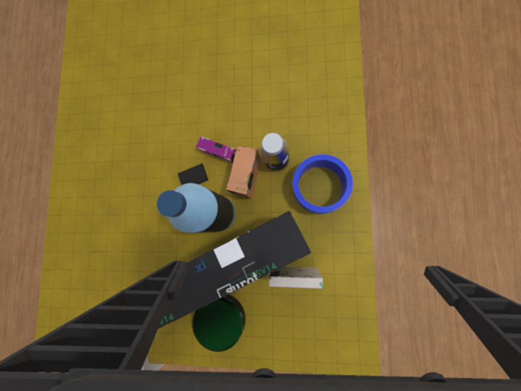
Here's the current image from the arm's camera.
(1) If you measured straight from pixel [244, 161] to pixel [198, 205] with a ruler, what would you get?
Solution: 13.2 cm.
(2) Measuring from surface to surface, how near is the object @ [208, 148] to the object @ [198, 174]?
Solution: 2.1 cm.
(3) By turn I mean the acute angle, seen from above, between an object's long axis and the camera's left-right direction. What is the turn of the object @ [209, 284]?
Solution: 27°.
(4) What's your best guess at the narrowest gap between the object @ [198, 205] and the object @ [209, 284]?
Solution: 3.1 cm.
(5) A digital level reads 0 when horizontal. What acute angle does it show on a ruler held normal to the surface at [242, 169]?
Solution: 90°.
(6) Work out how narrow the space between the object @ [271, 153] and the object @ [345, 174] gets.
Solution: 2.3 cm.
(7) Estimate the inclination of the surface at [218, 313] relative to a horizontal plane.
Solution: 0°.
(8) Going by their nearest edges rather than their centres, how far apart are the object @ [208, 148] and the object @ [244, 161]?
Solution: 1.3 cm.
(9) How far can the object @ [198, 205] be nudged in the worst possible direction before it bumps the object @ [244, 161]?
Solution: 1.2 cm.
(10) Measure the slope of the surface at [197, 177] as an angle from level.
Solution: 0°.
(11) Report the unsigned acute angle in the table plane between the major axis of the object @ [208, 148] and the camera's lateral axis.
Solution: 22°.
